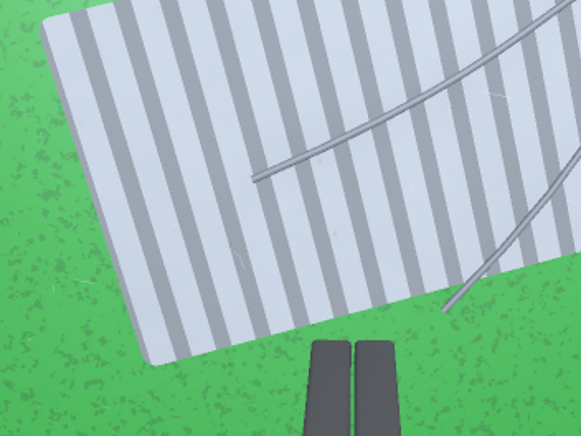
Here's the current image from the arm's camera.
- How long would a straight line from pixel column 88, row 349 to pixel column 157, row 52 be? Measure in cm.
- Approx. 17.3 cm
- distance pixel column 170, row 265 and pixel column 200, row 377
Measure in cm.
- Approx. 7.0 cm
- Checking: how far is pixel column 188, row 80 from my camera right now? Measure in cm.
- Approx. 43.3 cm
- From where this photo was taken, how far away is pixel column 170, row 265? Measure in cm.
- Approx. 44.8 cm
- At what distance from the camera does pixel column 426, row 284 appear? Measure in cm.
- Approx. 45.5 cm
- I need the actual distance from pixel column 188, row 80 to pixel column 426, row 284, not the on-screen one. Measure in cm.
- Approx. 18.0 cm
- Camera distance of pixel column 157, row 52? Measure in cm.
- Approx. 43.0 cm
